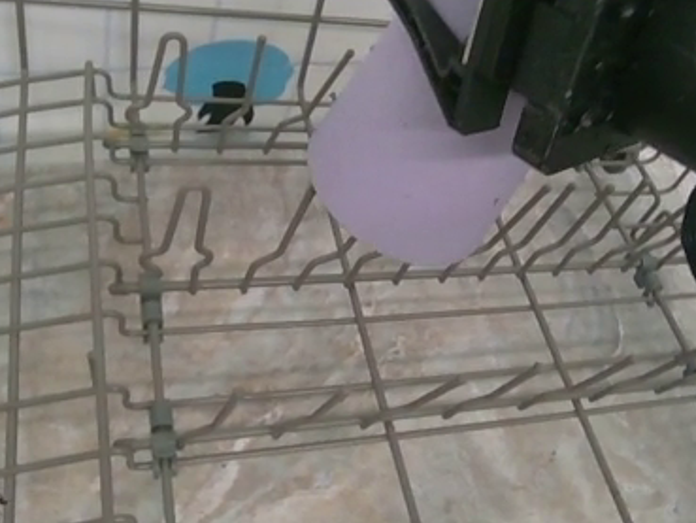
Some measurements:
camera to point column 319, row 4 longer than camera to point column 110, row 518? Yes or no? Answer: yes
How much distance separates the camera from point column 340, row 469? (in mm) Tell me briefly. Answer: The depth at point column 340, row 469 is 380 millimetres.
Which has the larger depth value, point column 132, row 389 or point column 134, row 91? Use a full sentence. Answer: Of point column 132, row 389 and point column 134, row 91, the more remote from the camera is point column 134, row 91.
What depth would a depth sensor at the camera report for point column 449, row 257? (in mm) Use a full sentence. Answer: The distance from the camera to point column 449, row 257 is 299 millimetres.
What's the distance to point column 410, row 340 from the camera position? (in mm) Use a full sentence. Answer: The estimated depth of point column 410, row 340 from the camera is 441 millimetres.
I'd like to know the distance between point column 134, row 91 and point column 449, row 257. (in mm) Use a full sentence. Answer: Between point column 134, row 91 and point column 449, row 257, the distance is 285 millimetres.
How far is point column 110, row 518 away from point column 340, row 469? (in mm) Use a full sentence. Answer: Measured in 3D, the distance from point column 110, row 518 to point column 340, row 469 is 115 millimetres.
